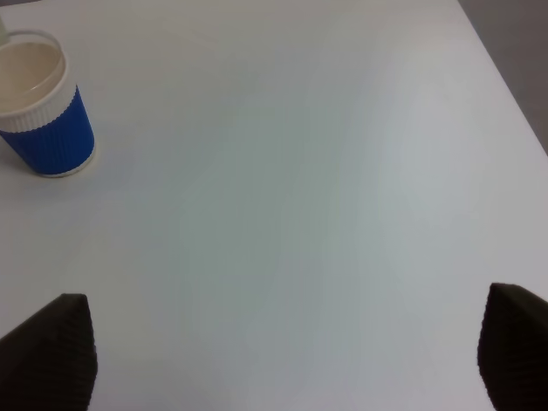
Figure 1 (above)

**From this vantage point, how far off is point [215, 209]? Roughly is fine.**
17 inches.

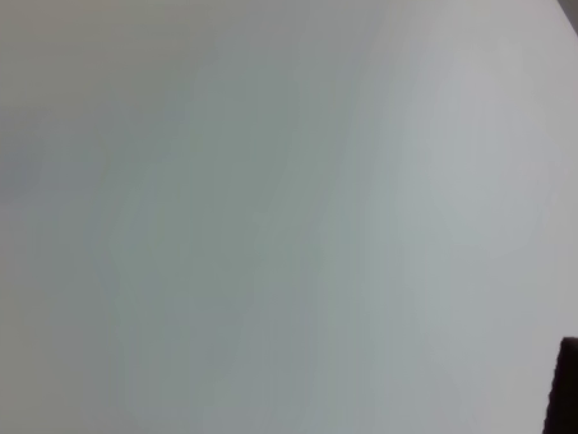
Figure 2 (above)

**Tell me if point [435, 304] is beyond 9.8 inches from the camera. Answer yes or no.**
Yes.

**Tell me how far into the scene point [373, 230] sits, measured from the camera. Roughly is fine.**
17 inches.

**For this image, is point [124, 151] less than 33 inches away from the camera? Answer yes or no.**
Yes.

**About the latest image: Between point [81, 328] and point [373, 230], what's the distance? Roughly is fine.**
6 inches.

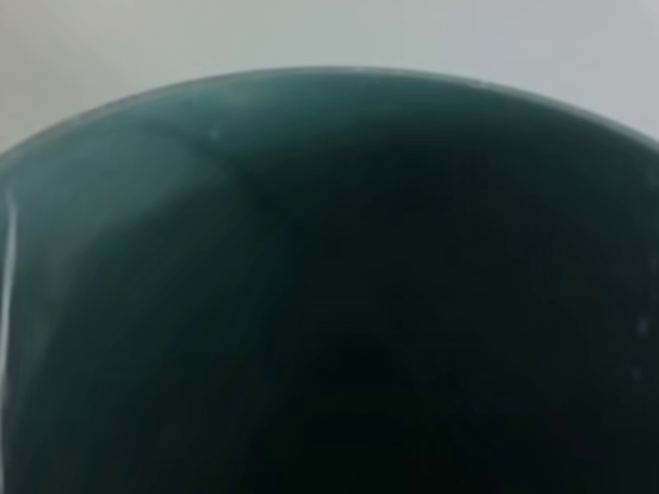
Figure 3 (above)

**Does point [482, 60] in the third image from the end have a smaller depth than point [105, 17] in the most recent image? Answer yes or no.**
No.

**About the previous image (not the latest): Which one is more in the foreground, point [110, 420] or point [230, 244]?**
Point [110, 420].

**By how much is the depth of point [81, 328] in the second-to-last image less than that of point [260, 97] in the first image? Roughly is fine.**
5 inches.

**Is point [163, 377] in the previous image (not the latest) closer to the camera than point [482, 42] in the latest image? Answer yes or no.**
No.

